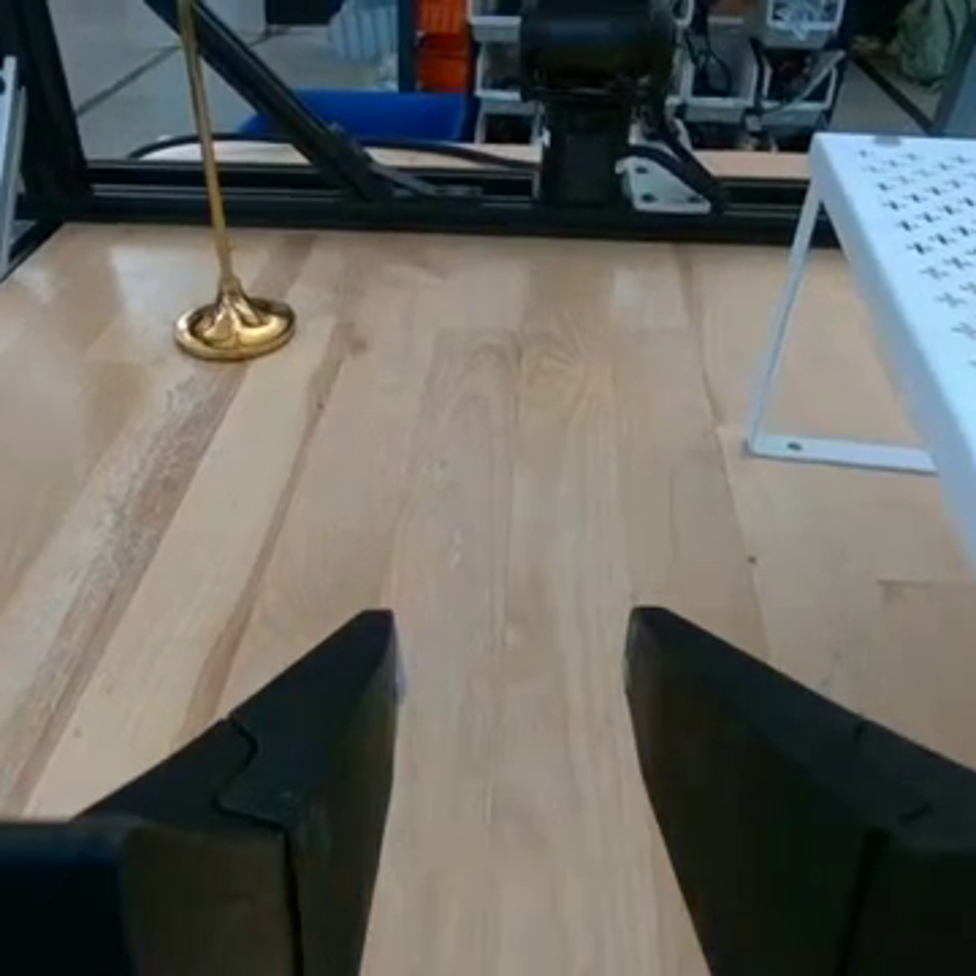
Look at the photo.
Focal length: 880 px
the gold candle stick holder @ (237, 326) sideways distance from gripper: Left by 11.3 cm.
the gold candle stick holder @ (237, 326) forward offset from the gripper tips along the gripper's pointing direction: 38.3 cm.
